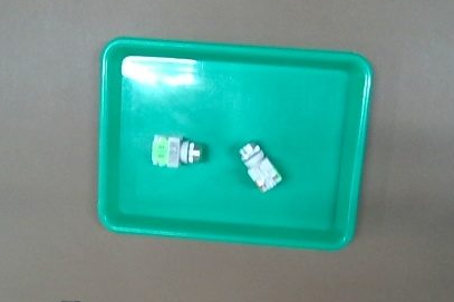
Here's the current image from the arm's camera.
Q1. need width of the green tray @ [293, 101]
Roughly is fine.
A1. 13 inches.

